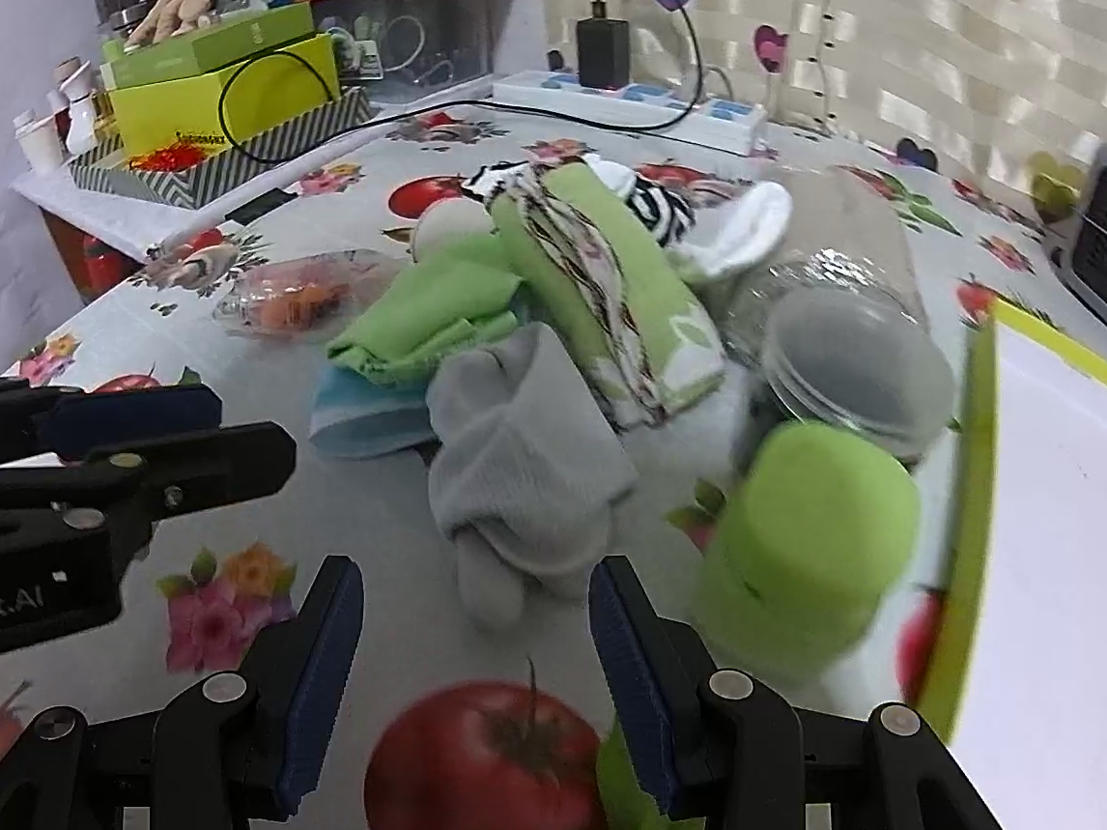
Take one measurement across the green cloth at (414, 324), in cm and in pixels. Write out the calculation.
Actual span ≈ 7.2 cm
Opposite edges: (339, 365), (512, 271)
Span in the image = sqrt((512 - 339)^2 + (365 - 271)^2) = 197 px
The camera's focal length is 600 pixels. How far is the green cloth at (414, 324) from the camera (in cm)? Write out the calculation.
Depth = focal length * actual span / span in the image = 600 * 7.2 / 197 = 21.9 cm
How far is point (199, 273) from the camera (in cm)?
35.0
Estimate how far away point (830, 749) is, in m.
0.06
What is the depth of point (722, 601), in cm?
14.0
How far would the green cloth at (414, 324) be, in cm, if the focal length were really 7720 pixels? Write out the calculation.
Depth = focal length * actual span / span in the image = 7720 * 7.2 / 197 = 282.2 cm
